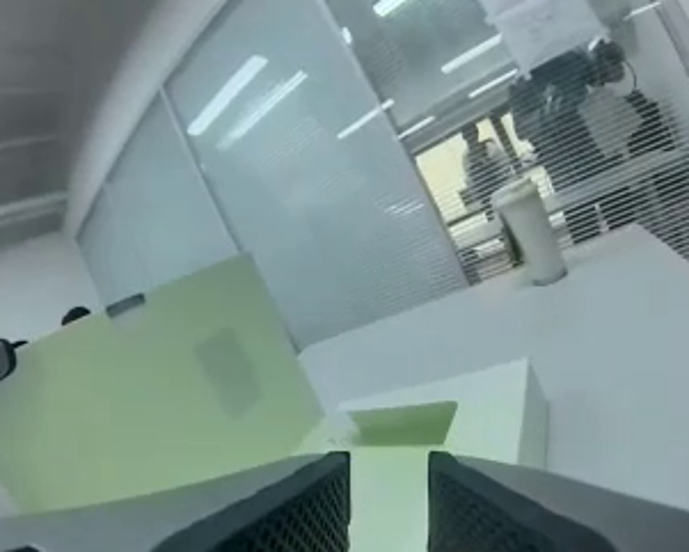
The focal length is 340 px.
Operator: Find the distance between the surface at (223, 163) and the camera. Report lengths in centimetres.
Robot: 169.1 centimetres
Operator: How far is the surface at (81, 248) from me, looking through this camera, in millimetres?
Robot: 2916 millimetres
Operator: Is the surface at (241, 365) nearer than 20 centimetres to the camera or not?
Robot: No
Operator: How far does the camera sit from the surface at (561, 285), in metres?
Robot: 0.500 metres
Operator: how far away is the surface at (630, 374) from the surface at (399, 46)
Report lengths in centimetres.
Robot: 127.0 centimetres
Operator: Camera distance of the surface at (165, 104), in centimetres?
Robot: 177.2 centimetres
